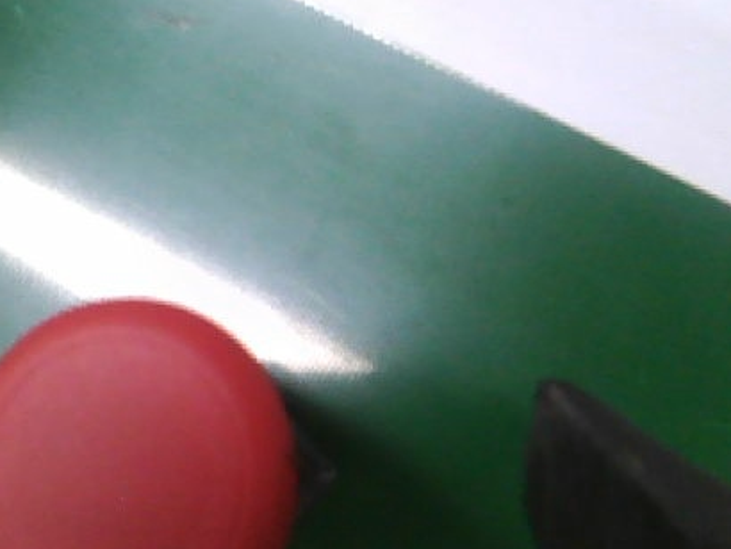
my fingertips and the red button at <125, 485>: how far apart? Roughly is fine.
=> 3 centimeters
